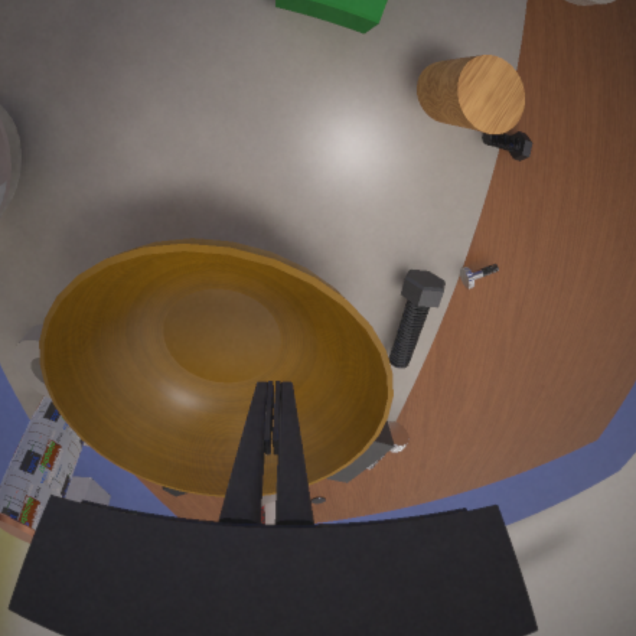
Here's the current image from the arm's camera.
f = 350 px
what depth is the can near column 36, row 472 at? Approx. 17.5 centimeters
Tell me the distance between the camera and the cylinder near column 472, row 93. Approx. 11.3 centimeters
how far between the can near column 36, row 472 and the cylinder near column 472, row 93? Approx. 34.5 centimeters
